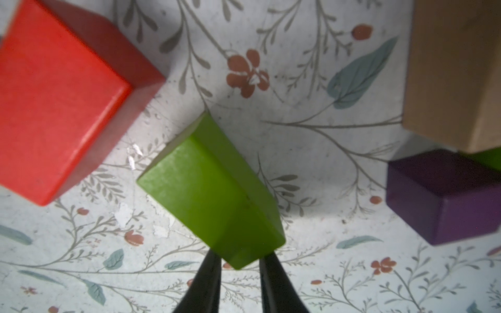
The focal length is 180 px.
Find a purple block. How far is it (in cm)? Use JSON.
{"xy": [442, 190], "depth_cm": 7.5}
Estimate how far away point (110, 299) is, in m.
0.138
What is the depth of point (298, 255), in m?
0.125
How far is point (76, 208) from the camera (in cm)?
10.3
